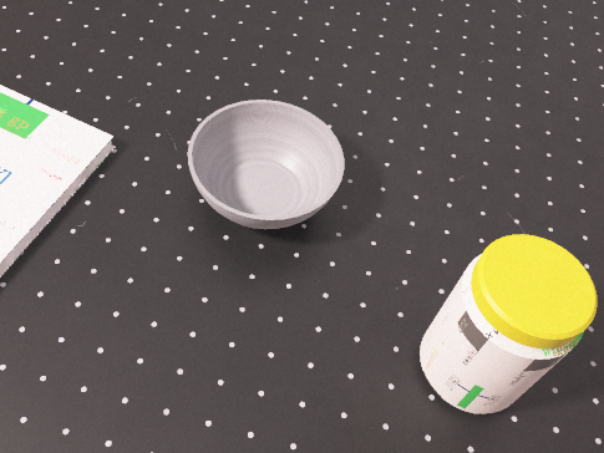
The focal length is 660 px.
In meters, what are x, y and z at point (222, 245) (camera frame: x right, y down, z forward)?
(-0.056, 0.014, 0.462)

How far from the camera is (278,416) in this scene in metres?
0.40

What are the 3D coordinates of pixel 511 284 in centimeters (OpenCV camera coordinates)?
(10.7, 2.9, 34.2)

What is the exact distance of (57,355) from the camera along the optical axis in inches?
15.83

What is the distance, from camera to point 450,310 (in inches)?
14.82

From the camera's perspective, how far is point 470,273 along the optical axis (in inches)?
14.34

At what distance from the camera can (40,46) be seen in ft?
1.81

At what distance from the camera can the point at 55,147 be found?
1.562 feet

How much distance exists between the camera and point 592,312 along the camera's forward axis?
0.34m

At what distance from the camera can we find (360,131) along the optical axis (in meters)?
0.54

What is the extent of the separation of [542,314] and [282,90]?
12.07 inches

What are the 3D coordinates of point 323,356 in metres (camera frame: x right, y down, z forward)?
(0.013, 0.083, 0.425)

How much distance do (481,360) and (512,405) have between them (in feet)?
0.27

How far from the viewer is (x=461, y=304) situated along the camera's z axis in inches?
14.15
